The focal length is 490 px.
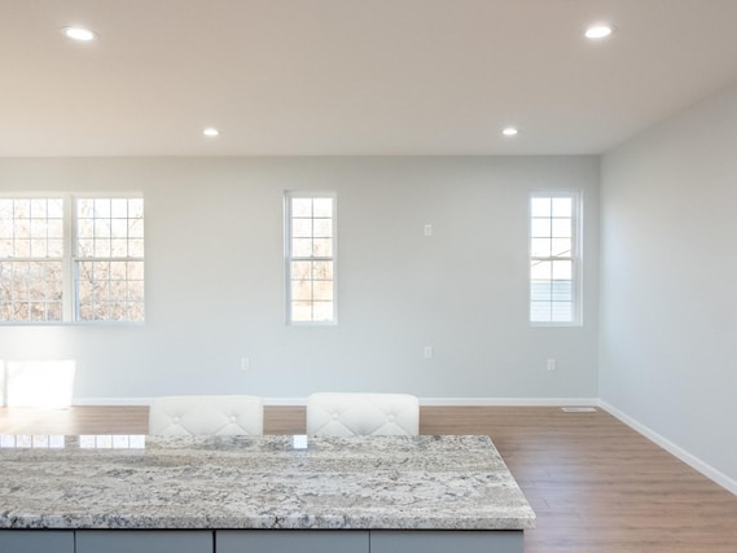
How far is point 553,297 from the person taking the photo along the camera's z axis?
16.9ft

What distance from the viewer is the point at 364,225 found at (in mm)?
5085

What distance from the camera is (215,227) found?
16.8ft

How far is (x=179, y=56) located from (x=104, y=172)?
3.00m

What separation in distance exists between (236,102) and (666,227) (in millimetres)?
3387

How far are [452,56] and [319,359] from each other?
11.0ft

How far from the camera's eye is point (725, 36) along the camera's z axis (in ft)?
7.94

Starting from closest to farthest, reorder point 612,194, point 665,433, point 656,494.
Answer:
point 656,494
point 665,433
point 612,194

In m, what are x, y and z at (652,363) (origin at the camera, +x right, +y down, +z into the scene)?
(2.34, 0.72, 4.00)

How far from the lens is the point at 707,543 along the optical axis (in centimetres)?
248

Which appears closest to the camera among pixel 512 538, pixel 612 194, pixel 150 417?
pixel 512 538

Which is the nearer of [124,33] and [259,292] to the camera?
[124,33]

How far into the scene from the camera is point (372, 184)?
5075 mm

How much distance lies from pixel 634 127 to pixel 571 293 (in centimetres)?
181

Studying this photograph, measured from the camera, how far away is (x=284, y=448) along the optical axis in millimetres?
1640

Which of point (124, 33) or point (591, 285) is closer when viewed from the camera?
point (124, 33)

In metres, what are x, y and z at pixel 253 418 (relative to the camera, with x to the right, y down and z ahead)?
(-0.48, 0.60, 2.08)

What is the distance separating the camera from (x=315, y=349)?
513cm

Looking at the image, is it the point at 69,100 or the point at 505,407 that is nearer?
the point at 69,100

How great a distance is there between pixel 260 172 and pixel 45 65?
2377 mm

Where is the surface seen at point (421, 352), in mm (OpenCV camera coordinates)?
(553, 791, 5088)

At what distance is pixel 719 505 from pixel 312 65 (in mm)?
3512

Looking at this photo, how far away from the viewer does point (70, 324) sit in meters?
5.23
